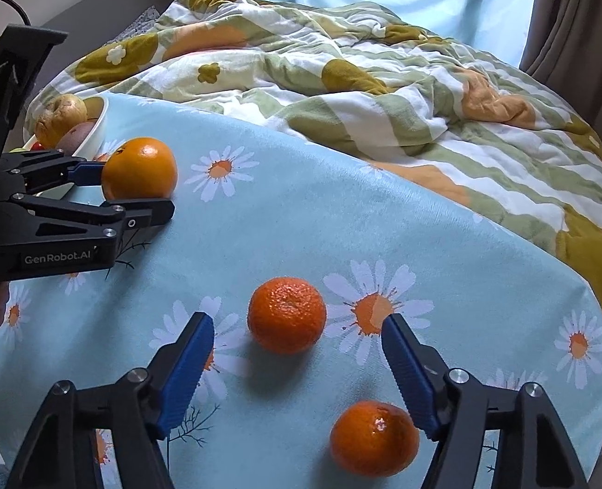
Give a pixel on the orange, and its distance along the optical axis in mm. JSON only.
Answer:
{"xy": [139, 174], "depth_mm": 155}

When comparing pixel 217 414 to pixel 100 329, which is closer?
pixel 217 414

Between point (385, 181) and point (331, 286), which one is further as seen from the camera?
point (385, 181)

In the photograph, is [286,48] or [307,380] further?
[286,48]

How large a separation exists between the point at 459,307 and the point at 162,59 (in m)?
0.964

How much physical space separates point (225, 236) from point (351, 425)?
0.423 feet

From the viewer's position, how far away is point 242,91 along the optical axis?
0.592 m

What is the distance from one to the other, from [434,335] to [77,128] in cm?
34.8

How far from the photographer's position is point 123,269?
0.168 m

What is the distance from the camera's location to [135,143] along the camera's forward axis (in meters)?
0.160

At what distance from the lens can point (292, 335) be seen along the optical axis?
11.7 centimetres

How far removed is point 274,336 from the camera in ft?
0.396

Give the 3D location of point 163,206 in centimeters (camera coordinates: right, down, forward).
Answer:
(-8.9, -2.5, 16.9)

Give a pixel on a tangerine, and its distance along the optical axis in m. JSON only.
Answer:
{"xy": [375, 437], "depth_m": 0.086}

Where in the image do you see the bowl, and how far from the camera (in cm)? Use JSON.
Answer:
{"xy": [93, 135], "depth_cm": 20.7}

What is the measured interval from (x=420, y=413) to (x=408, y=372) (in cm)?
1.7

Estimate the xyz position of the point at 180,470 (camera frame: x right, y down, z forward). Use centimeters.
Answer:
(-6.3, 12.0, 10.5)

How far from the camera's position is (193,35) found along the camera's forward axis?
64.2 cm

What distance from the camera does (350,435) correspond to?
0.303ft

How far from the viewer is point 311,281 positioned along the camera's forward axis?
0.155 m

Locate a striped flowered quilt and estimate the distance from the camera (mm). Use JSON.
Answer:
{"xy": [387, 82], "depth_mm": 556}
